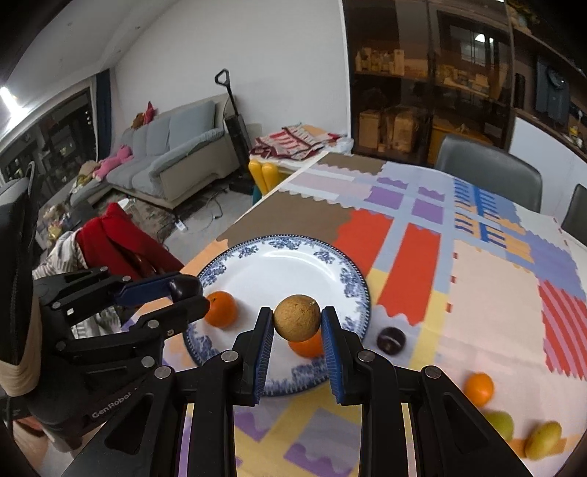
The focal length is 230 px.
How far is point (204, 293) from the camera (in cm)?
26.7
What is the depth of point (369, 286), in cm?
26.6
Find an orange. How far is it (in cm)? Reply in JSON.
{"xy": [221, 315], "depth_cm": 22.3}
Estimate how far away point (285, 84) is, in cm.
135.3
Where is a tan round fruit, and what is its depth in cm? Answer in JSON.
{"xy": [296, 317], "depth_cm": 10.8}
